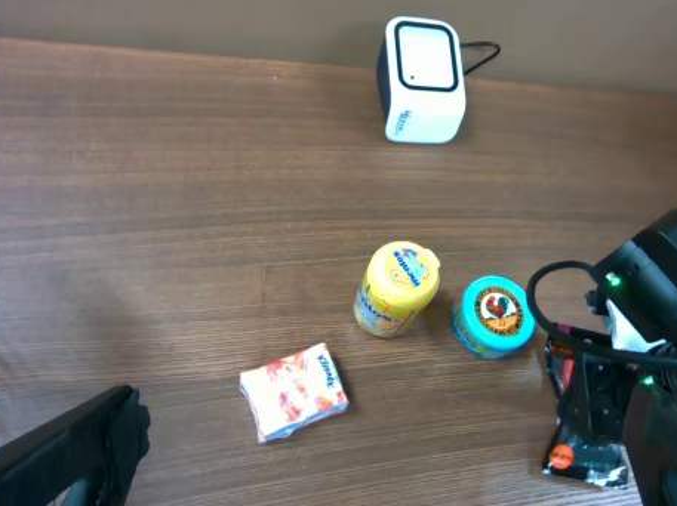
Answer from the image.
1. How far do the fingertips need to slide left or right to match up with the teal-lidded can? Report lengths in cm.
9.6 centimetres to the right
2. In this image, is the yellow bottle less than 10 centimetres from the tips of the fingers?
no
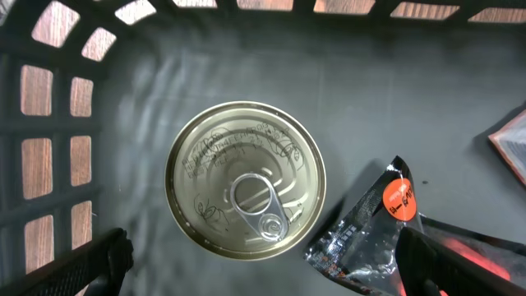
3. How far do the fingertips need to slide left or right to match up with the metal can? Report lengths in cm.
0.8 centimetres to the left
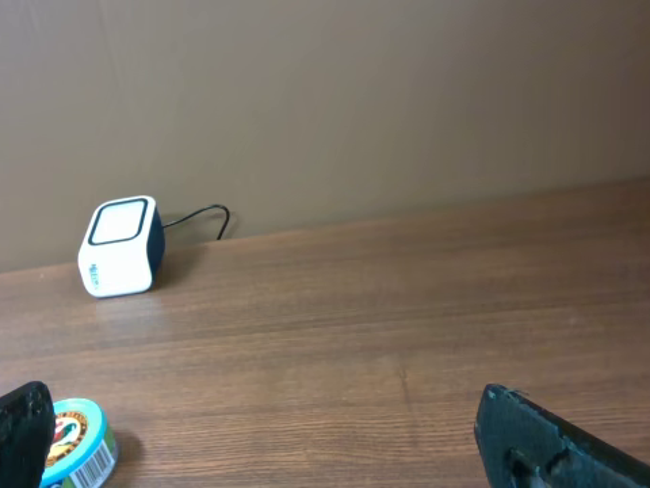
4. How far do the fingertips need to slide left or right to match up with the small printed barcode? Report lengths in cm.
11.5 centimetres to the left
